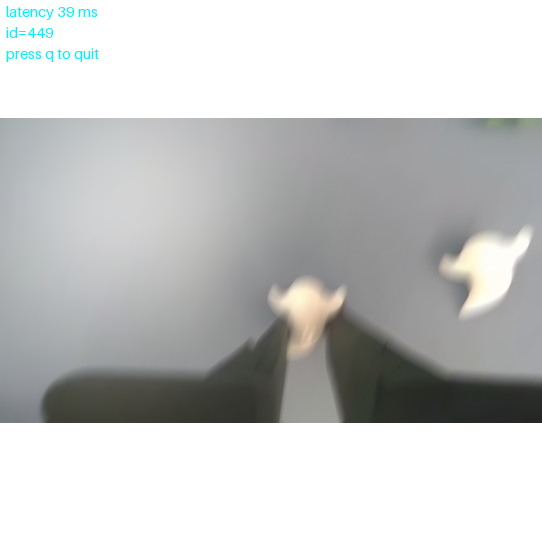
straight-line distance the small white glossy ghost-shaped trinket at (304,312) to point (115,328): 0.072 m
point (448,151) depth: 0.089 m
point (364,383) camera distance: 0.065 m
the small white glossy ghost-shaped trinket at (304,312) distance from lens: 0.102 m
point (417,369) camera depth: 0.060 m
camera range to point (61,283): 0.098 m
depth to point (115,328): 0.104 m
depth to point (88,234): 0.094 m
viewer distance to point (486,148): 0.090 m
